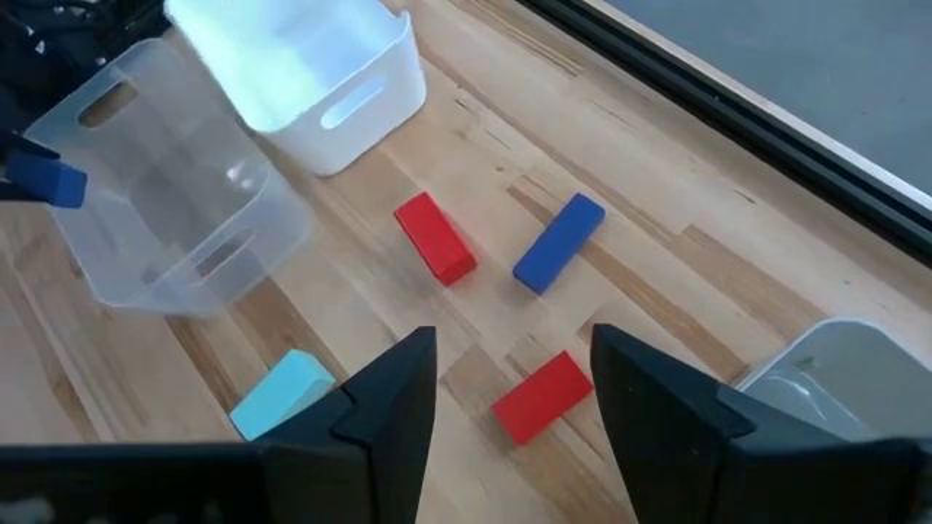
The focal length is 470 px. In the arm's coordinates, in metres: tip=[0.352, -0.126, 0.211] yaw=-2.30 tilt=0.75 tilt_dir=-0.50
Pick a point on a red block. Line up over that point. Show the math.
Red block: pixel (555, 387)
Going straight down, the gripper lands at: (559, 406)
Offset right in the image ~ -0.001 m
Offset up in the image ~ 0.012 m
Image right, in the arm's axes = (cos(yaw), sin(yaw)) = (cos(-2.30), sin(-2.30)) = (-0.666, -0.746)
Image up, in the arm's axes = (-sin(yaw), cos(yaw)) = (0.746, -0.666)
Move = offset right * image right + offset up * image up = -0.001 * (-0.666, -0.746) + 0.012 * (0.746, -0.666) = (0.010, -0.007) m
Goal = tip + move = (0.352, -0.126) + (0.010, -0.007) = (0.362, -0.133) m
Distance to move = sqrt(0.010**2 + (-0.007)**2) = 0.012 m
Lined up before moving (within 0.02 m)? 0.012 < 0.02, so yes
